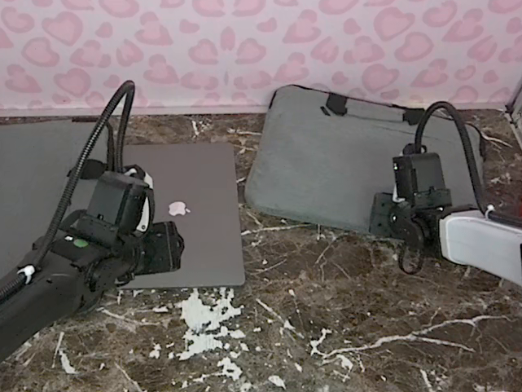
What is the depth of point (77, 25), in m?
1.122
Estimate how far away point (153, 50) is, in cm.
116.4
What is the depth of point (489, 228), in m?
0.665
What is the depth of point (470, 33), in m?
1.137
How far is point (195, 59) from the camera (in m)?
1.185
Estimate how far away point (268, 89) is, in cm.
123.5
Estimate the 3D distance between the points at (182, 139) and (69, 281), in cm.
62.0
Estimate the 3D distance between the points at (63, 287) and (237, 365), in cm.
40.8
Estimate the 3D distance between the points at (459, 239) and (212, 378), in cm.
40.8
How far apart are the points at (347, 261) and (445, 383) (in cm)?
23.1
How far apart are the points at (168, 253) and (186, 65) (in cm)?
49.8
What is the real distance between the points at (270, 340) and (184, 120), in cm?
48.9
